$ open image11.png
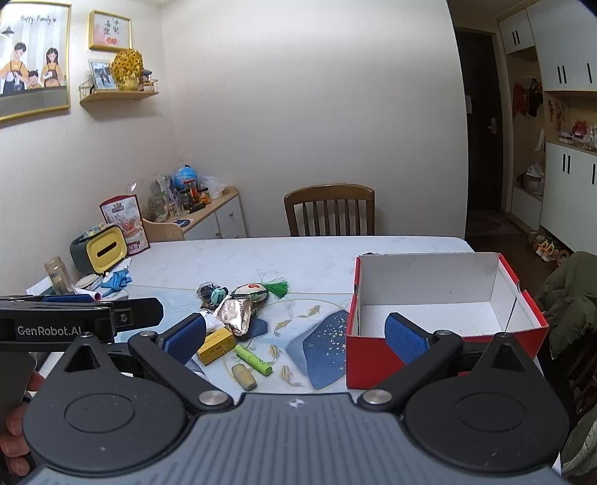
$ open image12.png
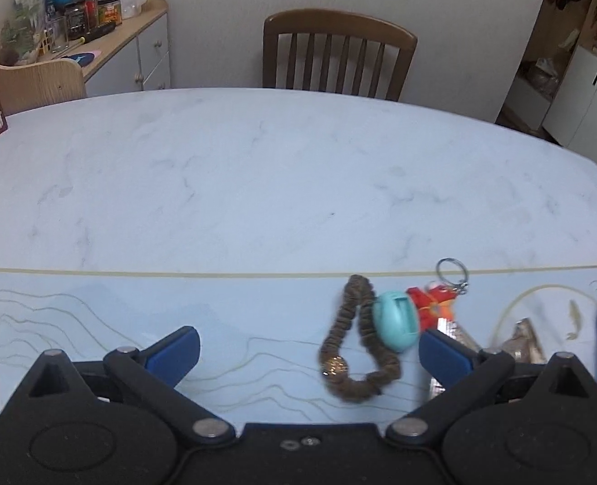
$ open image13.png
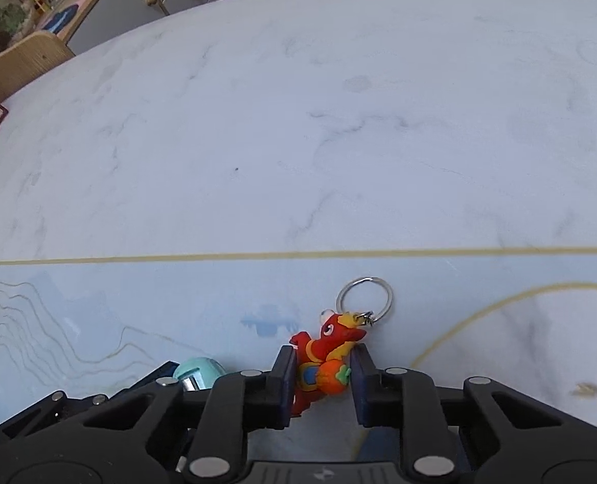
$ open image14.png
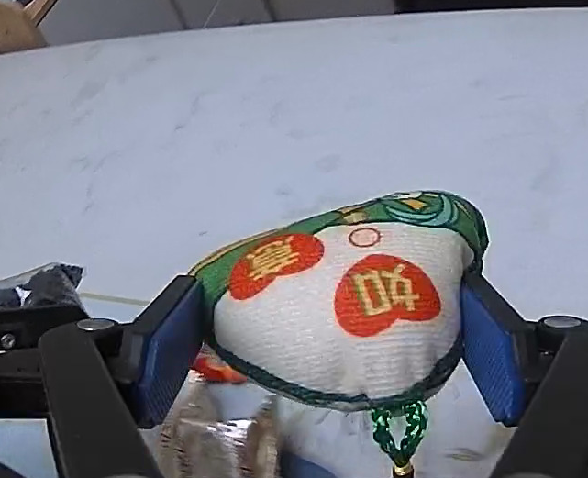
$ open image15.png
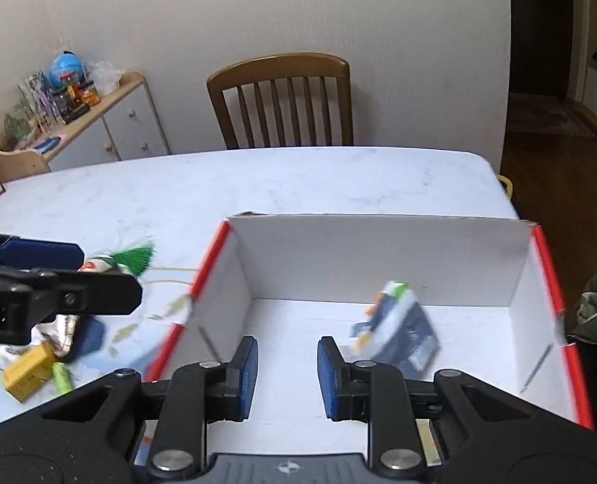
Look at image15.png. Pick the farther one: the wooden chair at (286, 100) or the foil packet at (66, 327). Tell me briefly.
The more distant is the wooden chair.
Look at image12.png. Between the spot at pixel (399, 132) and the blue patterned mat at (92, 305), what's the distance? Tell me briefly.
38.3 centimeters or so.
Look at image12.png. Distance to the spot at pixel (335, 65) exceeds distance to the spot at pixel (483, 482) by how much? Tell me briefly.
About 90.9 centimeters further away.
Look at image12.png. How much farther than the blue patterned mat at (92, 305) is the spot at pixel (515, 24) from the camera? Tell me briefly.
About 65.1 centimeters further away.
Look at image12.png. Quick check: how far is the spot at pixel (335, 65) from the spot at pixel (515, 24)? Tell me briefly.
The distance is about 72.9 centimeters.
